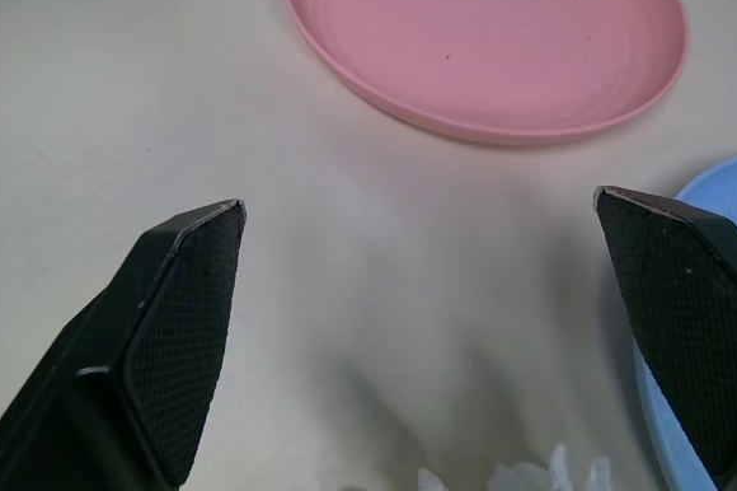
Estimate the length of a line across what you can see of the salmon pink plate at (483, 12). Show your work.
Actual span ~ 20.6 cm
Edge pixels: (292, 12), (684, 12)
Apparent span = 684 - 292 = 392 px
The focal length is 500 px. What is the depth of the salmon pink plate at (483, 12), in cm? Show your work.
Distance from the camera = focal length * actual span / apparent span = 500 * 20.6 / 392 = 26.3 cm
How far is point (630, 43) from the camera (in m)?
0.27
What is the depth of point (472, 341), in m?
0.17
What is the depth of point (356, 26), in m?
0.25
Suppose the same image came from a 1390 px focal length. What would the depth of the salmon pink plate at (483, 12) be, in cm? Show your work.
Distance from the camera = focal length * actual span / apparent span = 1390 * 20.6 / 392 = 73.0 cm
